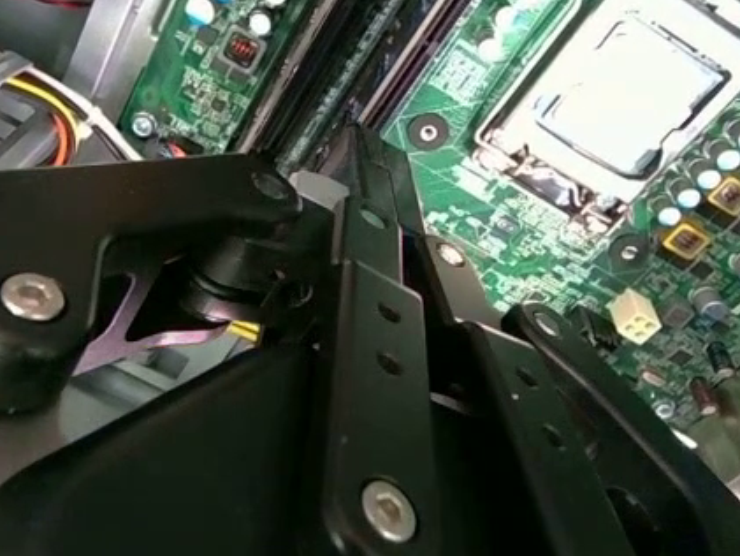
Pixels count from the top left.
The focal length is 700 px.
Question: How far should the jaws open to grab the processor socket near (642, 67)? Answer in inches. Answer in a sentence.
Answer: The processor socket near (642, 67) measures 2.6 inches across.

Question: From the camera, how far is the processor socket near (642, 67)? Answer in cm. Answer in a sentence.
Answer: The estimated depth of the processor socket near (642, 67) from the camera is 18.1 centimeters.

